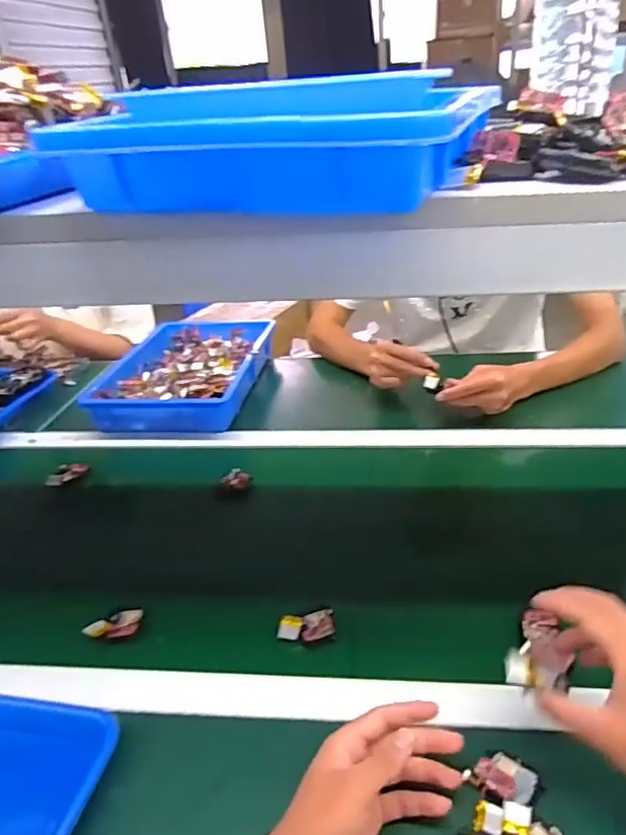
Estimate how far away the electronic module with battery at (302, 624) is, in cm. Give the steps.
Opposite edges: (276, 634), (335, 623)
Physical span: about 6.1 cm
Span in the image = sqrt((335 - 276)^2 + (634 - 623)^2) = 60 px
Focal length: about 590 px
Distance from the camera = focal length * physical span / span in the image = 590 * 6.1 / 60 = 60.0 cm
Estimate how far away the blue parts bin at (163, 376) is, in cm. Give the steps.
Opposite edges: (78, 403), (272, 323)
Physical span: about 38.8 cm
Span in the image = sqrt((272 - 78)^2 + (403 - 323)^2) = 210 px
Distance from the camera = focal length * physical span / span in the image = 590 * 38.8 / 210 = 109.0 cm
